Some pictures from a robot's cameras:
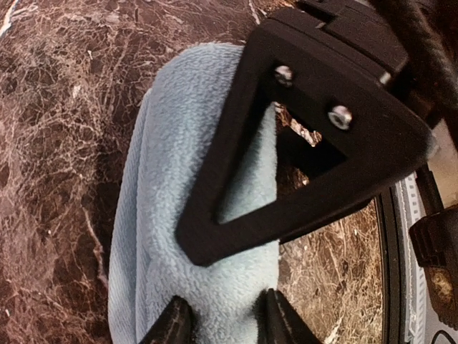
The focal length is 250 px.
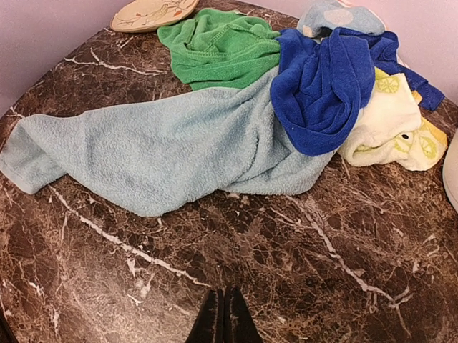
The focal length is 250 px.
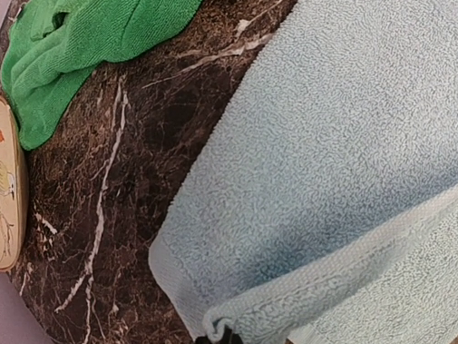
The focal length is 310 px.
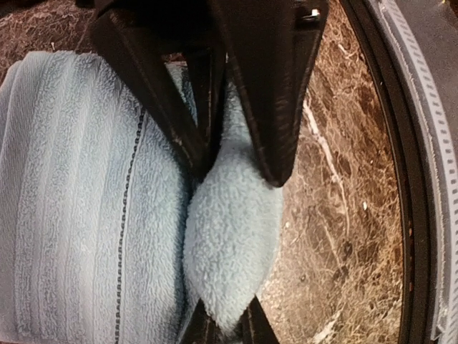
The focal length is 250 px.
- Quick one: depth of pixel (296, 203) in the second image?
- 244mm.
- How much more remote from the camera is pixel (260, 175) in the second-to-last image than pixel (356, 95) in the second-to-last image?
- 23mm.
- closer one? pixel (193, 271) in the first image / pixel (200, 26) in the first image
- Pixel (193, 271) in the first image.
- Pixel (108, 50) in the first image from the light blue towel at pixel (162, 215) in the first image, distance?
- 120mm.
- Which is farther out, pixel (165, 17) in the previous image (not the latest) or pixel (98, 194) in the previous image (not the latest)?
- Pixel (98, 194) in the previous image (not the latest).
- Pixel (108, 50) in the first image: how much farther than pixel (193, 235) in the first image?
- 55mm.
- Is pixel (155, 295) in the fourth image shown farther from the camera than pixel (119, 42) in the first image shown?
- No.
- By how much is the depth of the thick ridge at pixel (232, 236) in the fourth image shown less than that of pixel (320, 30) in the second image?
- 241mm.
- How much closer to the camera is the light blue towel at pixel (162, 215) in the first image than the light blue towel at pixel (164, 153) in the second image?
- 177mm.
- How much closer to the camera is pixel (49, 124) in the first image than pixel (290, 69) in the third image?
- 40mm.
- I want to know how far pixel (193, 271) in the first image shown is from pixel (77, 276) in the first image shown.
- 65mm.
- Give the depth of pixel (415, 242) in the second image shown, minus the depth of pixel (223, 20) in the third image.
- 37mm.
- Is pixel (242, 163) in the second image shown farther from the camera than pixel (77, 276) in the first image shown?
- Yes.
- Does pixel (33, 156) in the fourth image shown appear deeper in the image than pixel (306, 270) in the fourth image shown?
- No.
